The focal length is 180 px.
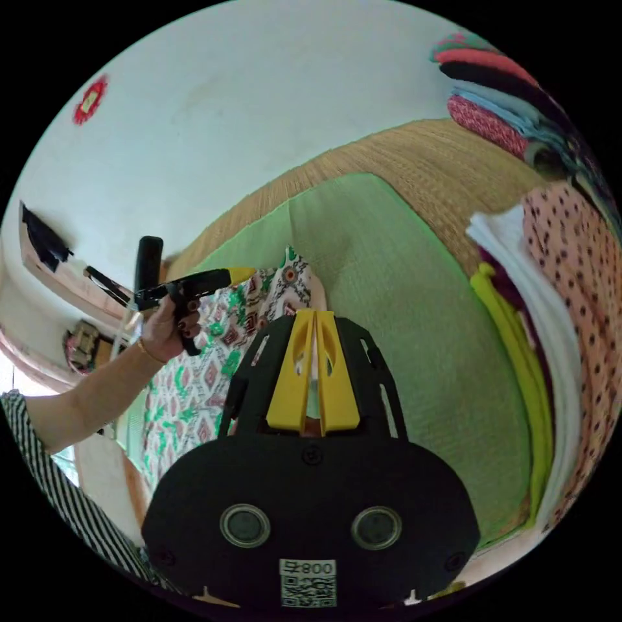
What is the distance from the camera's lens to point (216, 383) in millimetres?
291

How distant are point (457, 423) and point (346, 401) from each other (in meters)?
0.16

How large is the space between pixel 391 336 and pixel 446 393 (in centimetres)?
8.8

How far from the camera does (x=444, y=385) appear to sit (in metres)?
0.15

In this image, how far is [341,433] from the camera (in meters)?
0.06

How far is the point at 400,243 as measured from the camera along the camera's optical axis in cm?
23.8

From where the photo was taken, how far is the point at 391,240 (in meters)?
0.25

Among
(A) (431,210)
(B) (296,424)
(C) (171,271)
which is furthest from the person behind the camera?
(C) (171,271)

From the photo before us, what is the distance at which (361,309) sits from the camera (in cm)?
22.8

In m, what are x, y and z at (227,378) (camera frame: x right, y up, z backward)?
(-0.147, -0.104, -0.282)

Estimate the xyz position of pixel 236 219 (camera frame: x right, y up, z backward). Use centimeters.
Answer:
(-27.9, 35.2, -57.3)

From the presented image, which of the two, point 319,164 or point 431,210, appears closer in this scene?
point 431,210

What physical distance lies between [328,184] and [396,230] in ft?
0.86

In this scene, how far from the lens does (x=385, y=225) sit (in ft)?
0.86

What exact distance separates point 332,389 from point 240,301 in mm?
313

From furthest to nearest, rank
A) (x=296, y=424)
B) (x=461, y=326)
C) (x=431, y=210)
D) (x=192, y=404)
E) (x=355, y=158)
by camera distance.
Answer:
(x=355, y=158)
(x=192, y=404)
(x=431, y=210)
(x=461, y=326)
(x=296, y=424)

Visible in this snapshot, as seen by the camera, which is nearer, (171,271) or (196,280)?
(196,280)

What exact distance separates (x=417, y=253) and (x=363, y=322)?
126 mm

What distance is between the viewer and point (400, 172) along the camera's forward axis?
301 mm

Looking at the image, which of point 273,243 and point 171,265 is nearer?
point 273,243

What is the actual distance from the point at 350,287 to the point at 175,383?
0.46 meters

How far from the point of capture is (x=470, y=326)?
157 millimetres

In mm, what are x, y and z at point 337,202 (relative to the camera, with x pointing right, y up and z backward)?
(53, 244, -341)
